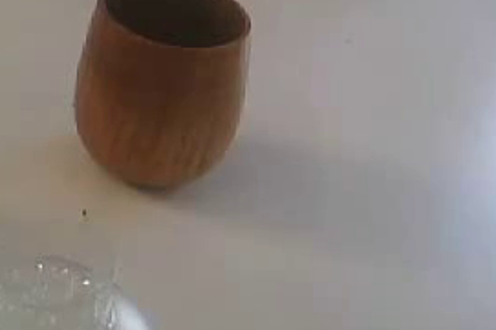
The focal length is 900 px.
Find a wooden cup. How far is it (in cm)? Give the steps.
Pixel: (163, 59)
Opposite edges: (78, 69), (243, 96)
Apparent size = √((243 - 78)² + (96 - 69)²) = 167 px
Real size ≈ 7.3 cm
Depth = focal length × real size / apparent size = 900 × 7.3 / 167 = 39.3 cm
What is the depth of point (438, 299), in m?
0.39
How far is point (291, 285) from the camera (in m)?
0.39
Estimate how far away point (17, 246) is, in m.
0.37
